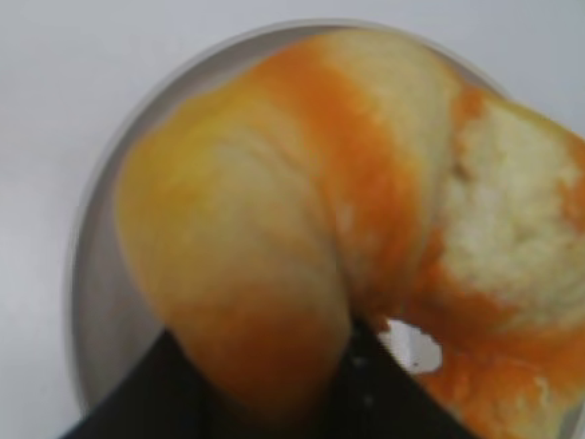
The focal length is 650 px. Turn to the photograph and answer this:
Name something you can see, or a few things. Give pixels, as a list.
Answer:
- croissant (358, 252)

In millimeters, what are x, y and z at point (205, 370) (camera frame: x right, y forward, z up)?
(-12, 92, -21)

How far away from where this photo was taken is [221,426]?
0.349 ft

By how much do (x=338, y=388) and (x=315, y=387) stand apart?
0.043 feet

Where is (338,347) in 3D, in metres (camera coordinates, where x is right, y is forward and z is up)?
(0.006, 0.097, -0.018)

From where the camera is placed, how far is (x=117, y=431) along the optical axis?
0.248 ft

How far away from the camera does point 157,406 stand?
81 mm

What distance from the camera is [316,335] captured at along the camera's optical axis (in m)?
0.103

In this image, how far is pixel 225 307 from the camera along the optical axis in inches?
3.82

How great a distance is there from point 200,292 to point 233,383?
14mm

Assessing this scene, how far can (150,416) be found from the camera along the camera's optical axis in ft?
0.258

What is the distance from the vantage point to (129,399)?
0.272 ft

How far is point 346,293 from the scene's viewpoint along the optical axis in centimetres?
11.3
